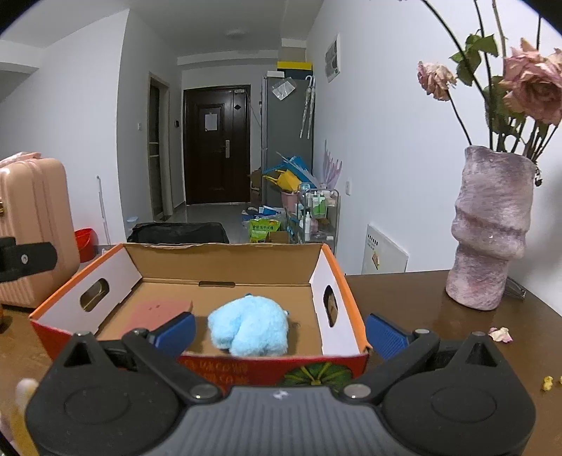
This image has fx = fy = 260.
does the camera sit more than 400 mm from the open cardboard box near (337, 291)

No

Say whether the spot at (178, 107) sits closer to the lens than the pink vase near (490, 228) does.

No

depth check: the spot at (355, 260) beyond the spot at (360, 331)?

Yes

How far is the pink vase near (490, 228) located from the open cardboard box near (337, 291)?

They're about 234 mm apart.

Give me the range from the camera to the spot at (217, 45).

2935 mm, roughly.

